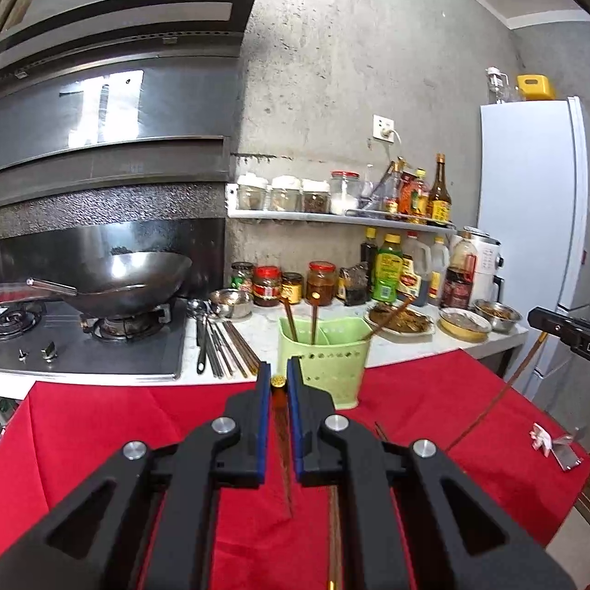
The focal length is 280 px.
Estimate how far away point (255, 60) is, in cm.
64.4
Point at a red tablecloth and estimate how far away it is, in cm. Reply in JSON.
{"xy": [101, 434], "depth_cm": 33.5}
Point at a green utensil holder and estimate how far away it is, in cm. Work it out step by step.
Location: (329, 360)
Endpoints: (277, 357), (366, 364)
Size in the image = sqrt((366 - 277)**2 + (364 - 357)**2) = 89 px
True size ~ 13.8 cm
Depth = focal length * true size / size in the image = 280 * 13.8 / 89 = 43.4 cm
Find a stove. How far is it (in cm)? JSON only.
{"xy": [69, 356], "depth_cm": 50.0}
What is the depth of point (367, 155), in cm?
83.7
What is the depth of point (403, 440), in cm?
37.1
